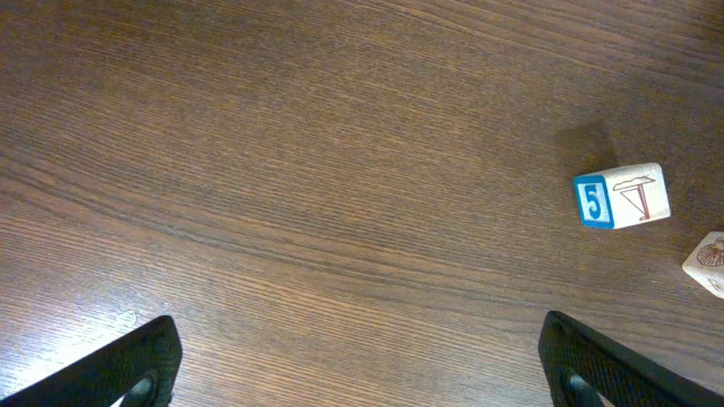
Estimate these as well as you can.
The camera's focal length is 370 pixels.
The separation between the fingertips and the pale wooden block at (622,197) measures 17.4 centimeters.
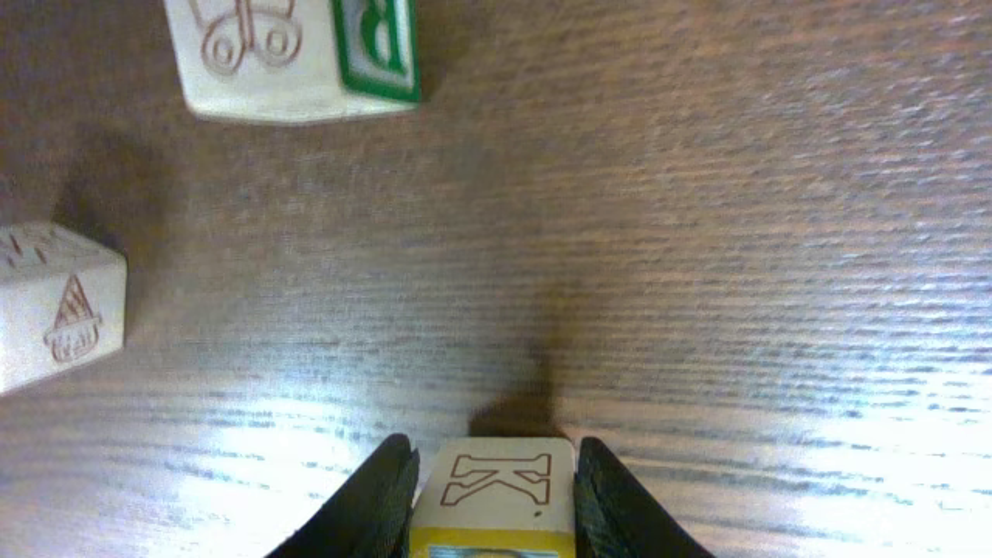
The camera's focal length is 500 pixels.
The separation between the fingertips and the pale wooden block at (64,276) measures 11.5 centimeters.
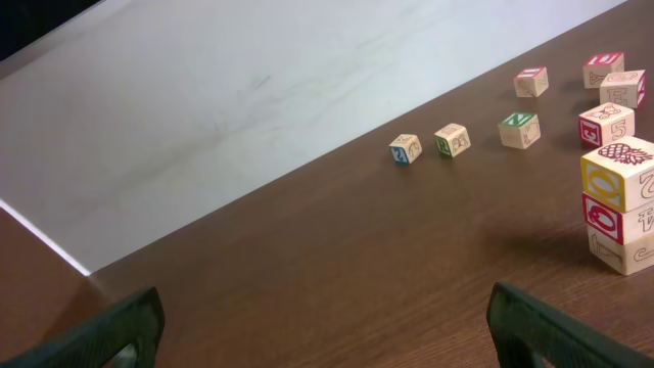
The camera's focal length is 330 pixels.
The separation between the fingertips and the pale wooden block at (607,123) measures 35.6 centimeters.
